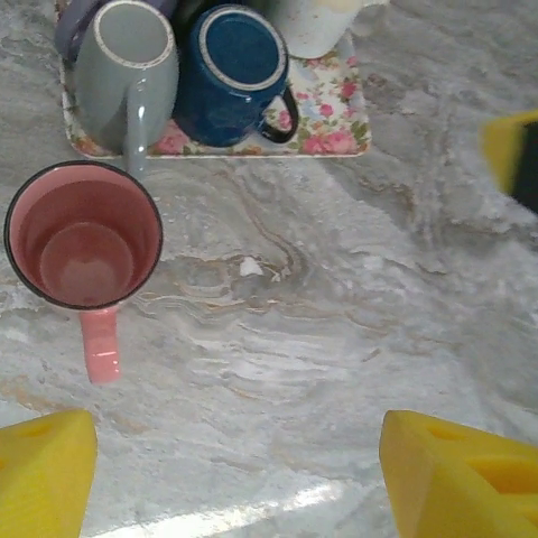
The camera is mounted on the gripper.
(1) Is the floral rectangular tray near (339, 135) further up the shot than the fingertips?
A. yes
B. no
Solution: A
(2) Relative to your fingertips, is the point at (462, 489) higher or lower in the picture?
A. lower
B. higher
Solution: A
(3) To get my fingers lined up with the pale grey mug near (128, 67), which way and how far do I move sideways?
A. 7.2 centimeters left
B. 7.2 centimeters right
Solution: A
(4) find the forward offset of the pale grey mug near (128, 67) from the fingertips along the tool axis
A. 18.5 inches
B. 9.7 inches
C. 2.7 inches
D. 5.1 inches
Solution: B
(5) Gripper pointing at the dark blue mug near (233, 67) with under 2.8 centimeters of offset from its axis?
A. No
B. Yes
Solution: A
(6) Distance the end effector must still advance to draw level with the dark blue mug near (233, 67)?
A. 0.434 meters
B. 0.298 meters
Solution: B
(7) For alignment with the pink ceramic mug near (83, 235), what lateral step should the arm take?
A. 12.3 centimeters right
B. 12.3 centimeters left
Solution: B
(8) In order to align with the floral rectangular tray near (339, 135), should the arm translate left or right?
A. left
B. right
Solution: B
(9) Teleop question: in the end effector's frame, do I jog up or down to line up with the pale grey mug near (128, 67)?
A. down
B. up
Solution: B
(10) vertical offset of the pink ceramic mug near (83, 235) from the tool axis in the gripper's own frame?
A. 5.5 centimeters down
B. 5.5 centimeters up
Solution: A
